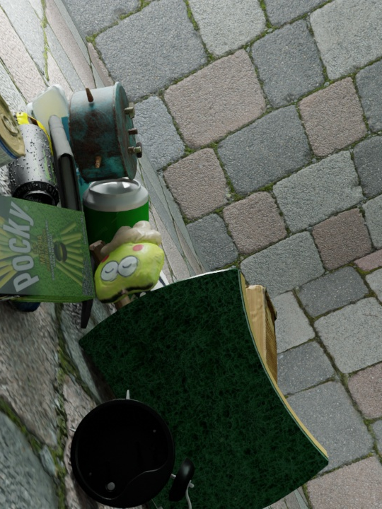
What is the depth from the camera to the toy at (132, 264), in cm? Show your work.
Edge pixels: (120, 227), (120, 307)
Real size across the view ≈ 9.4 cm
Apparent size = 307 − 227 = 80 px
Focal length ≈ 650 px
Depth = focal length × real size / apparent size = 650 × 9.4 / 80 = 76.4 cm
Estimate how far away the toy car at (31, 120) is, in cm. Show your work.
Edge pixels: (14, 113), (51, 149)
Real size across the view ≈ 7.2 cm
Apparent size = √((51 − 14)² + (149 − 113)²) = 52 px
Depth = focal length × real size / apparent size = 650 × 7.2 / 52 = 90.0 cm
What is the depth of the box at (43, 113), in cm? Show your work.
Edge pixels: (35, 96), (87, 188)
Real size across the view ≈ 16.4 cm
Apparent size = √((87 − 35)² + (188 − 96)²) = 106 px
Depth = focal length × real size / apparent size = 650 × 16.4 / 106 = 100.6 cm
